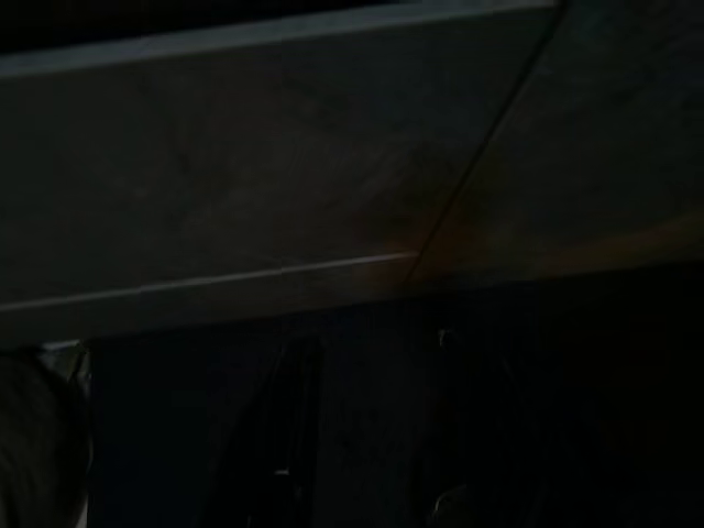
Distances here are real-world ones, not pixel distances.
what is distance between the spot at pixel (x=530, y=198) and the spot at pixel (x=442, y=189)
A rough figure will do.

Roughly 3 inches.

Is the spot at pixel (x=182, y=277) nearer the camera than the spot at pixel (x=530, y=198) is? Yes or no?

No.

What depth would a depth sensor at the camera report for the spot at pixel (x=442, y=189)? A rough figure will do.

Roughly 9 inches.

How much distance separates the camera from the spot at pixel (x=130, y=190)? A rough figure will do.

Roughly 7 inches.

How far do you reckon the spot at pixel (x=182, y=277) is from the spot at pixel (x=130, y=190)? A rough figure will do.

Roughly 7 inches.

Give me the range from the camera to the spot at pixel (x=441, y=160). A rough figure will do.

Roughly 8 inches.

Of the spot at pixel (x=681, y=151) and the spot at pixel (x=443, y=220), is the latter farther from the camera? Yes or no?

Yes.

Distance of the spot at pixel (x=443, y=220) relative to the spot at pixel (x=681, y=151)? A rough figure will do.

Roughly 5 inches.

